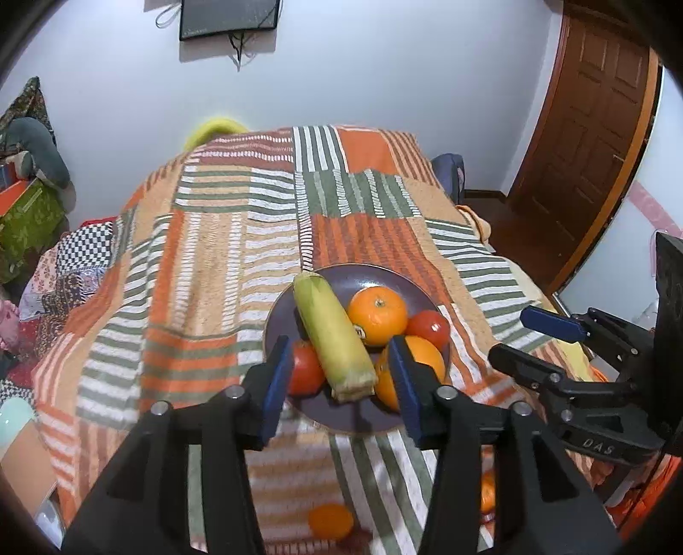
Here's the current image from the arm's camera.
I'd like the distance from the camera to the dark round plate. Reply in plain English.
The estimated depth of the dark round plate from the camera is 21.6 centimeters.
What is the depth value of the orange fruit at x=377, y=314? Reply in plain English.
The distance from the camera to the orange fruit at x=377, y=314 is 24.3 centimeters.
